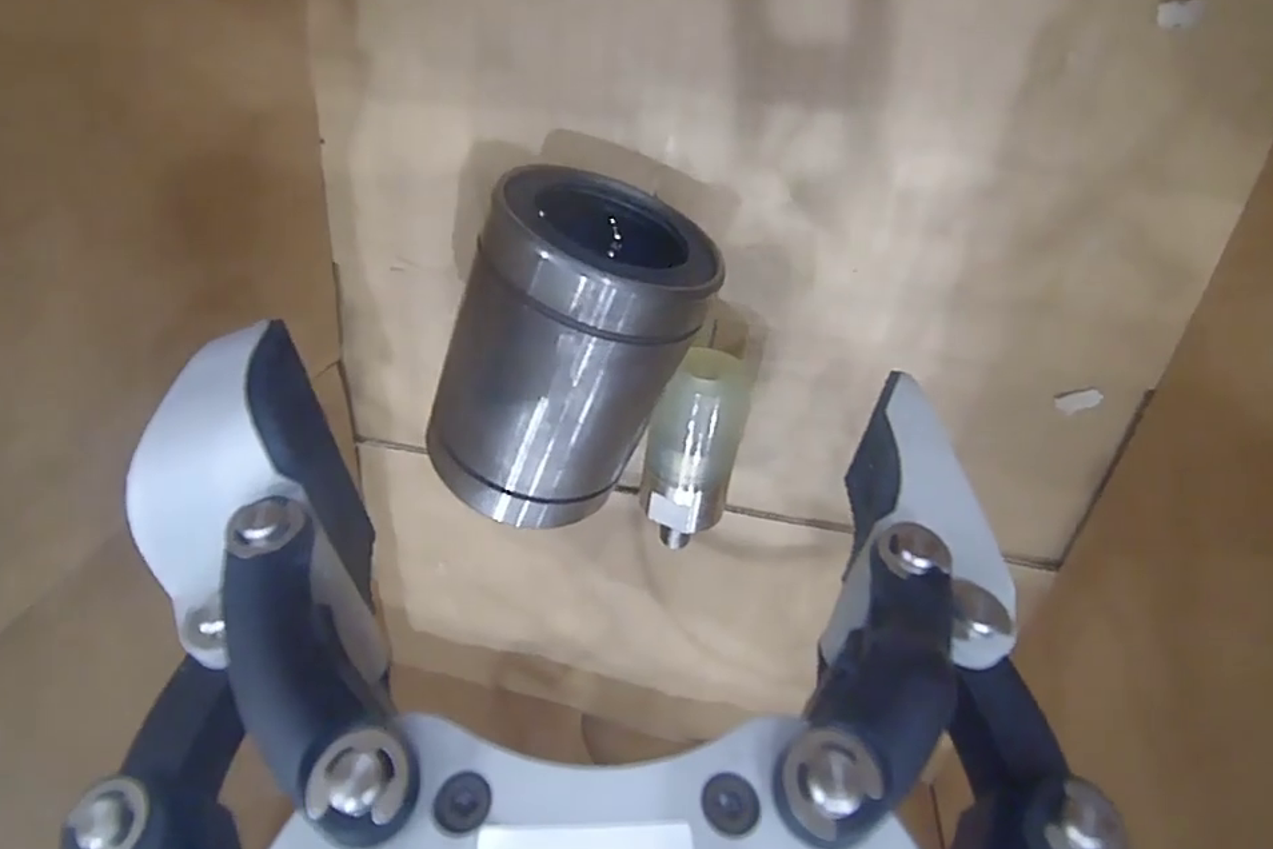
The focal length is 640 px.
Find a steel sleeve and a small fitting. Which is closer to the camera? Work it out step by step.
Steel sleeve: pixel (571, 345), depth ≈ 12.2 cm
Small fitting: pixel (701, 442), depth ≈ 16.7 cm
Comparison: 12.2 < 16.7
Closer to the camera: steel sleeve
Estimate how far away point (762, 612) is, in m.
0.215
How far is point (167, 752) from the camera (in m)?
0.074
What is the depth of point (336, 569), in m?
0.088
